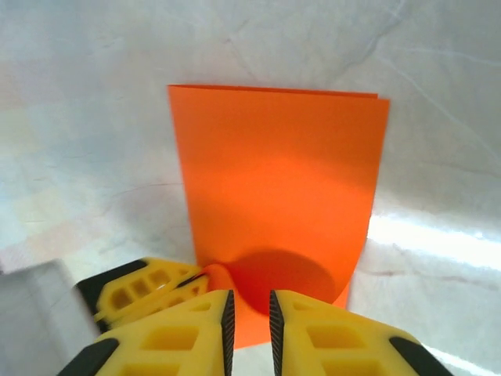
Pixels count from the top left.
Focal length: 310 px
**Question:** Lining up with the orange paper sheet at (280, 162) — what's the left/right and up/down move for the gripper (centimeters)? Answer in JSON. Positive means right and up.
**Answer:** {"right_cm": 1.2, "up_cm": 2.5}

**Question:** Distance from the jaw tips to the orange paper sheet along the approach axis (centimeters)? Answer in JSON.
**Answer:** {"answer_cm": 5.3}

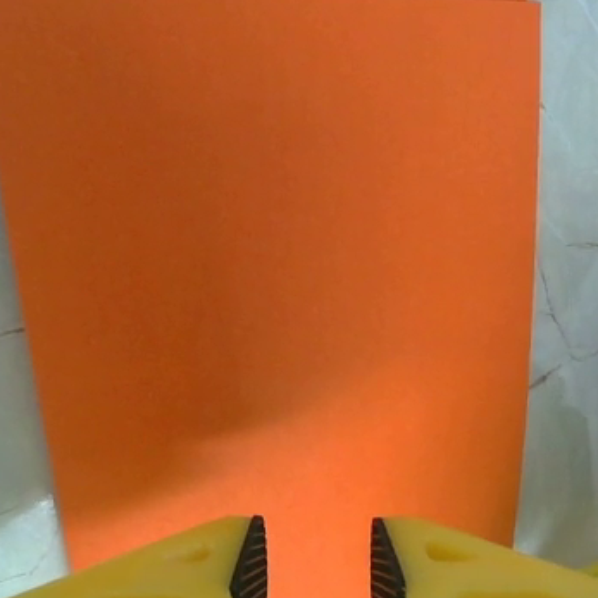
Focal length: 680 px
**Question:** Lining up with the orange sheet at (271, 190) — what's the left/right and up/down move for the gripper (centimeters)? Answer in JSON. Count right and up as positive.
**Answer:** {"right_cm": -0.7, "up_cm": 4.1}

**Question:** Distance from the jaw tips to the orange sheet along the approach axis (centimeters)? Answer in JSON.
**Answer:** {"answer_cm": 3.3}

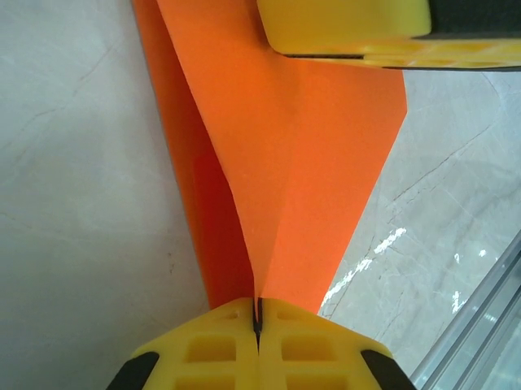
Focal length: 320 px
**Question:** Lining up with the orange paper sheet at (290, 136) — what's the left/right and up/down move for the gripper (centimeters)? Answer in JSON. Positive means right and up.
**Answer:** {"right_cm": 1.0, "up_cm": 4.6}

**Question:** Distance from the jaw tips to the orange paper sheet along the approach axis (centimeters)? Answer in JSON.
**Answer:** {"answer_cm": 2.8}

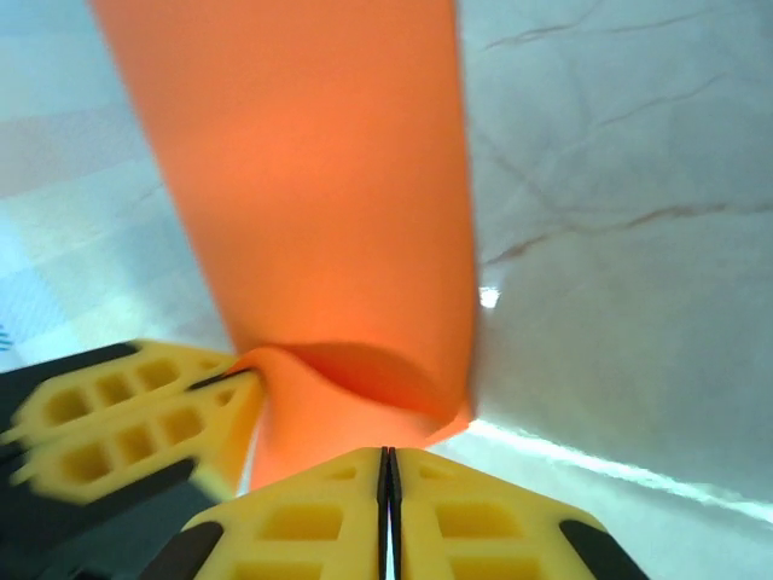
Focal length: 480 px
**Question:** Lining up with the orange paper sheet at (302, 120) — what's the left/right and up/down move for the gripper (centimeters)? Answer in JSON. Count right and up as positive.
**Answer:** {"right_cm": -1.7, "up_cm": 6.2}

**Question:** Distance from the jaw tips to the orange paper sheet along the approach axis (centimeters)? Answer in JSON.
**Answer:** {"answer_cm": 3.1}

